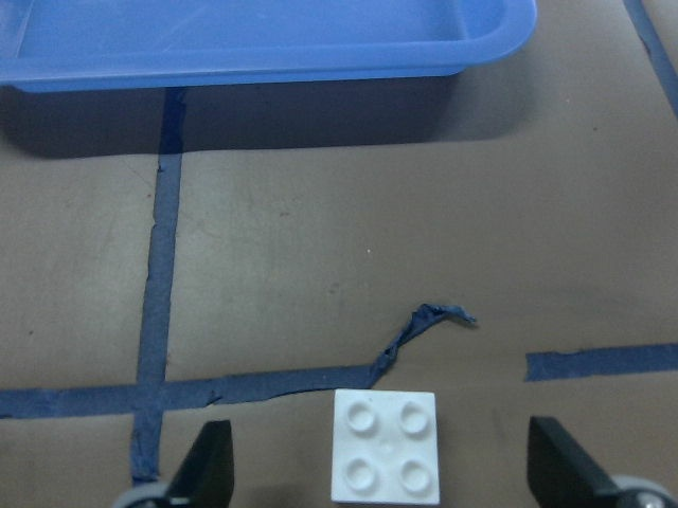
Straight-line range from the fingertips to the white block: 9 mm.
